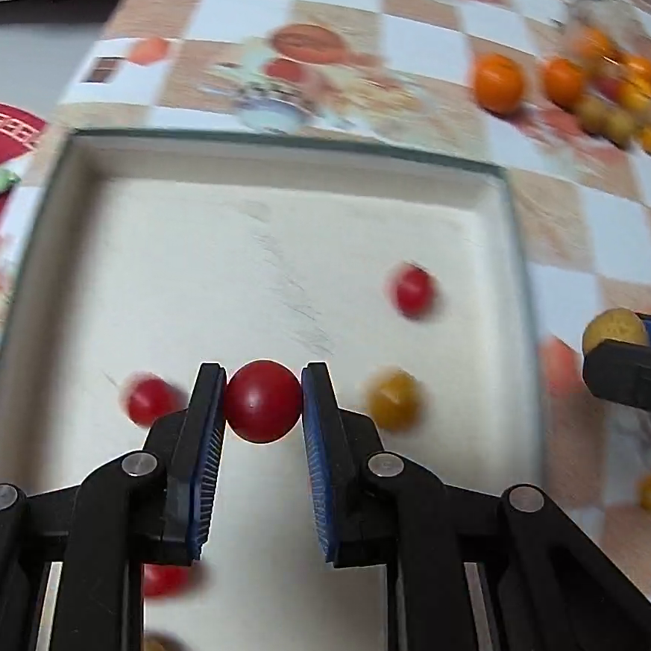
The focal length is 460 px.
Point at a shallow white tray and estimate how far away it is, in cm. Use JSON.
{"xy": [491, 227], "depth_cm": 20.1}
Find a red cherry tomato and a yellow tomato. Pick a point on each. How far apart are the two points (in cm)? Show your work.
Red cherry tomato: at (262, 400), depth ≈ 10.9 cm
Yellow tomato: at (394, 398), depth ≈ 15.9 cm
Difference in the image plane ≈ 5.1 cm
Depth difference = 15.9 - 10.9 = 5.0 cm
Distance = √(difference in the image plane² + depth difference²) = √(5.1² + 5.0²) = 7.1 cm
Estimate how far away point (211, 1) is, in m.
0.298
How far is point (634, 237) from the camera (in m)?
0.224
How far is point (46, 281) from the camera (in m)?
0.187
